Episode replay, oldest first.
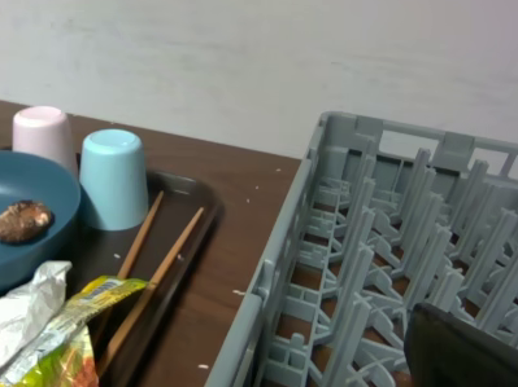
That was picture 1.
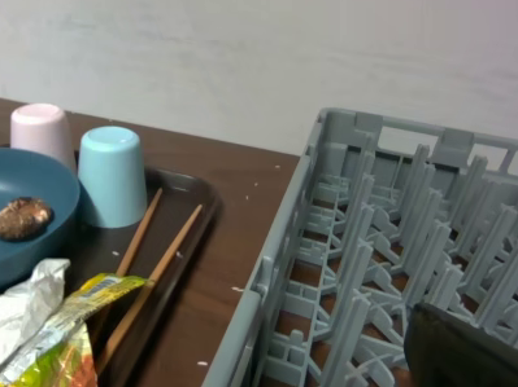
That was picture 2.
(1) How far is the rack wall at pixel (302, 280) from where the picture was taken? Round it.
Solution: 38 centimetres
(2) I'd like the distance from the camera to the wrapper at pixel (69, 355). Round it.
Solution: 24 centimetres
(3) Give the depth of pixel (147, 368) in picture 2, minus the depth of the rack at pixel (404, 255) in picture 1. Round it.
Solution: -14 centimetres
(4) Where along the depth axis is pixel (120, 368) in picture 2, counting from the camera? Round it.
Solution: 27 centimetres
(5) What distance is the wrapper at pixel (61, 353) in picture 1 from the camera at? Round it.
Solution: 23 centimetres
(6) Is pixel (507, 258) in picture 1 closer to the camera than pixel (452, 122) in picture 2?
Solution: yes
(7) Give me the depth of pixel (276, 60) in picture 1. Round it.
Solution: 58 centimetres
